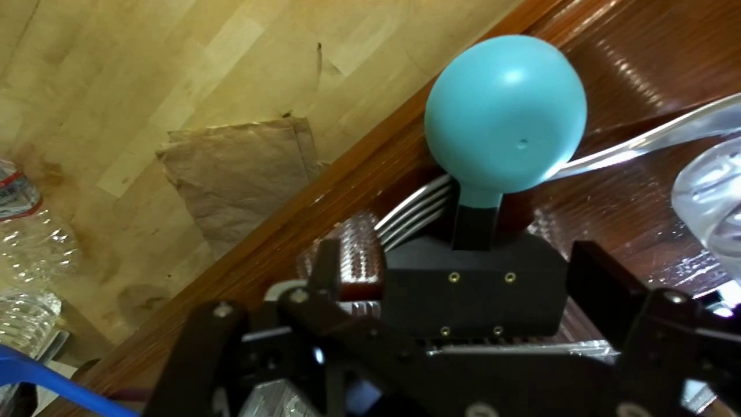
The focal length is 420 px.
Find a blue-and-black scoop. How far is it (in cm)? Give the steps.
Location: (501, 130)
Endpoints: (438, 77), (544, 180)
Span in pixels = sqrt((544 - 438)^2 + (180 - 77)^2) = 148 px
Actual span: about 6.6 cm
Distance = focal length * actual span / span in pixels = 420 * 6.6 / 148 = 18.7 cm
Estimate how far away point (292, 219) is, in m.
0.27
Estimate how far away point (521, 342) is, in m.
0.24
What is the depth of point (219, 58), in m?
0.34
